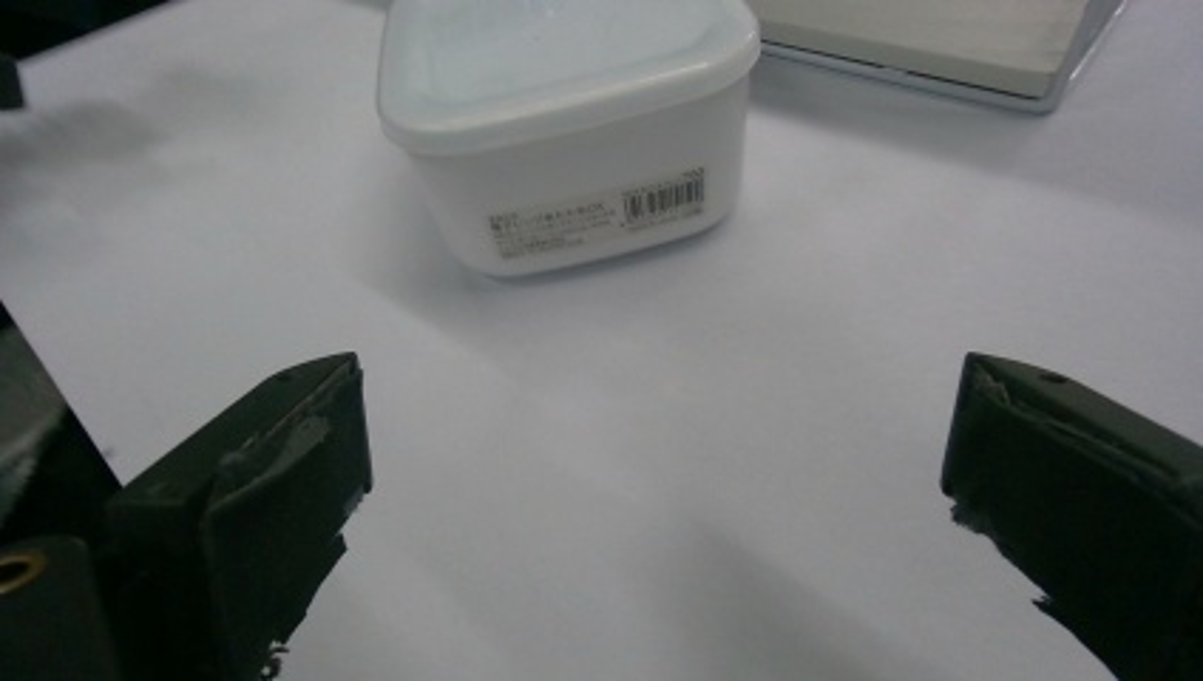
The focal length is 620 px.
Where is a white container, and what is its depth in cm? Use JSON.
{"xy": [566, 103], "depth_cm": 16.1}
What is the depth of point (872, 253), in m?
0.199
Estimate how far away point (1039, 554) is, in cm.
7.5
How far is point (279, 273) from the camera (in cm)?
24.0
